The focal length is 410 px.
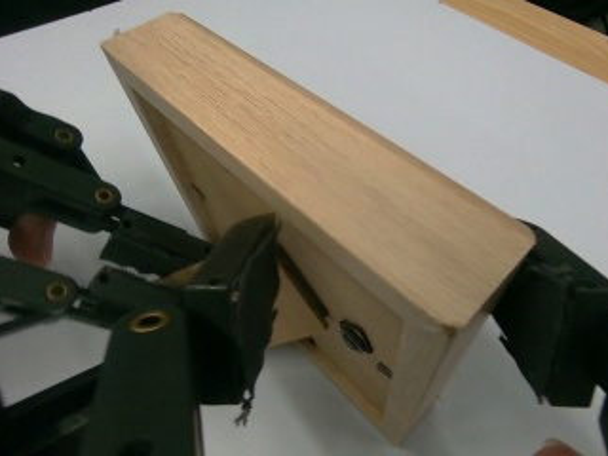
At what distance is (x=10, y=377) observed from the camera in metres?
0.192

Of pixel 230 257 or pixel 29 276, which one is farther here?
pixel 29 276

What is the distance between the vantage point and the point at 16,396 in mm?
187

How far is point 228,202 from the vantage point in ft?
0.453

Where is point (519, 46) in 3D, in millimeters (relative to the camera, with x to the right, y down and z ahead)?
(169, -142, 308)

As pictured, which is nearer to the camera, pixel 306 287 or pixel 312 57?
pixel 306 287

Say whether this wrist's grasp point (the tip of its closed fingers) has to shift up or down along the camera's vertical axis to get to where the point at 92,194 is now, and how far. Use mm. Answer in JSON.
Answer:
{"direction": "up", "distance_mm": 19}

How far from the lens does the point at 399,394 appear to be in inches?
4.56

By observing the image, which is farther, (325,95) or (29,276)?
(325,95)

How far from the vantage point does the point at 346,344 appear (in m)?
0.134

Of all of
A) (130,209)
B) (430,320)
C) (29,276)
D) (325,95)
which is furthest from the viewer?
(325,95)

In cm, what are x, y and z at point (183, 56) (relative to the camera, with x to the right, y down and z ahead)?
(-3.1, -4.5, 11.0)

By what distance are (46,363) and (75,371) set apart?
0.049ft

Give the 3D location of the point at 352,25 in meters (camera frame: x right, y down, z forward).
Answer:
(0.042, -0.172, 0.346)

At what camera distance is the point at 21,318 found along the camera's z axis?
4.59 inches

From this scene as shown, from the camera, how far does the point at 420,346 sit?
0.281ft

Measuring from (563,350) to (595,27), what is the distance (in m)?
1.798

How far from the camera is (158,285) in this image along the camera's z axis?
0.435 ft

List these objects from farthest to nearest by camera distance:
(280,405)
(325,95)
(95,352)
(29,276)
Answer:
(325,95) > (95,352) > (280,405) > (29,276)

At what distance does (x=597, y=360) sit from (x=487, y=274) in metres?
0.024

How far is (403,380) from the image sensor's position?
0.347ft

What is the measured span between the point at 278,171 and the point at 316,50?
0.913ft

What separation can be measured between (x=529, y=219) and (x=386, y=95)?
0.132 meters

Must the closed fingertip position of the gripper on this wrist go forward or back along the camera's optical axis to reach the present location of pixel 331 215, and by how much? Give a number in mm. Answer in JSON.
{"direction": "back", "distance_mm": 35}

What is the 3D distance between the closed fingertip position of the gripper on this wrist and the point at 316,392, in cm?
8.8

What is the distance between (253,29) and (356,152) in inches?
12.50

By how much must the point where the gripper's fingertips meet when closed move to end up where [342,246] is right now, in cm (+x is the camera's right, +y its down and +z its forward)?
(-1.2, -0.5, -3.9)
